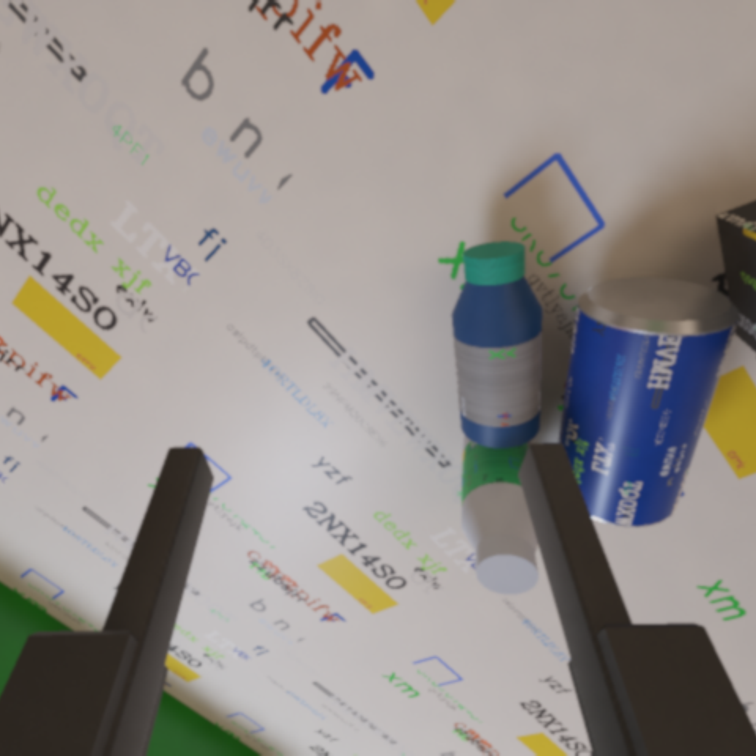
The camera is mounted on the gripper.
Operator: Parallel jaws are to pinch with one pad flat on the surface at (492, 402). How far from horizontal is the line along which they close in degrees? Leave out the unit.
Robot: 79
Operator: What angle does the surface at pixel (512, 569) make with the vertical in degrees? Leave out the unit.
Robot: 90
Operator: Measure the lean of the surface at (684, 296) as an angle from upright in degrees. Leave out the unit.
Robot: 0
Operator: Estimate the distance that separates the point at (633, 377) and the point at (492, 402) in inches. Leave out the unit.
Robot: 2.7
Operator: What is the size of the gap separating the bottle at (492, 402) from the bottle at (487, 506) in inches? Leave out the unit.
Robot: 0.5
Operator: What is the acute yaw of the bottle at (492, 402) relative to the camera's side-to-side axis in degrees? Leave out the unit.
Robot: 81
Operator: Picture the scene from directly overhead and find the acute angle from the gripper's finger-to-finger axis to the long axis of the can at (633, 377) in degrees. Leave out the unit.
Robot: 85
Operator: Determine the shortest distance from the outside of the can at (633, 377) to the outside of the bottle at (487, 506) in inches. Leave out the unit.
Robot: 0.4
